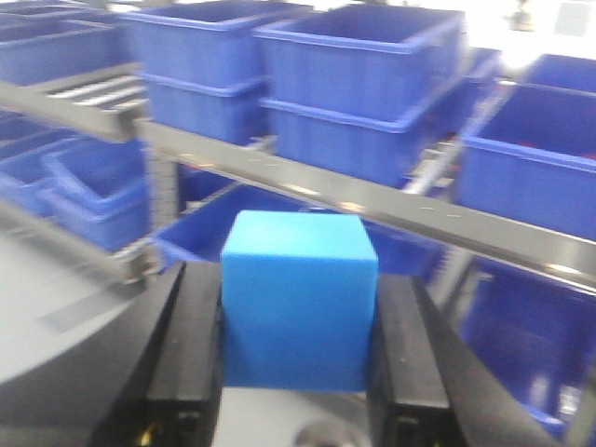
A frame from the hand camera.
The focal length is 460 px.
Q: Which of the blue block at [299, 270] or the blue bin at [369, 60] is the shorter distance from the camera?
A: The blue block
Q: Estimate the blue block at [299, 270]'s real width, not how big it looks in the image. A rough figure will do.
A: 3 cm
